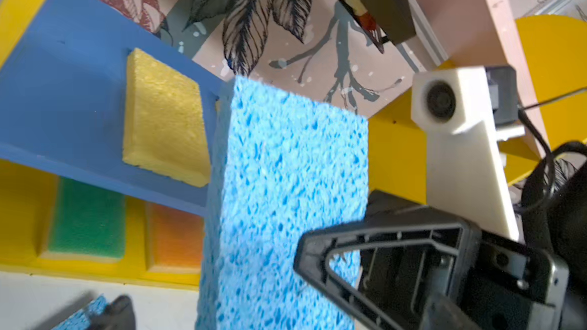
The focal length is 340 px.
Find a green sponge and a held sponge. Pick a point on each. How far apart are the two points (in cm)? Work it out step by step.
Green sponge: pixel (86, 223), depth ~ 32.3 cm
Held sponge: pixel (278, 228), depth ~ 13.3 cm
Difference in the image plane ~ 19.2 cm
Depth difference = 32.3 - 13.3 = 19.0 cm
Straight-line distance = sqrt(difference in the image plane**2 + depth difference**2) = sqrt(19.2**2 + 19.0**2) = 27.0 cm
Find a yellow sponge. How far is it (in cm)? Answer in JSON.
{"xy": [164, 119], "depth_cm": 29.2}
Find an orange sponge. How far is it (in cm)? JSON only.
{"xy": [177, 238], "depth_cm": 39.5}
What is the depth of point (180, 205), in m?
0.279
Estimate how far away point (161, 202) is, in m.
0.269
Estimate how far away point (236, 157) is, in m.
0.124
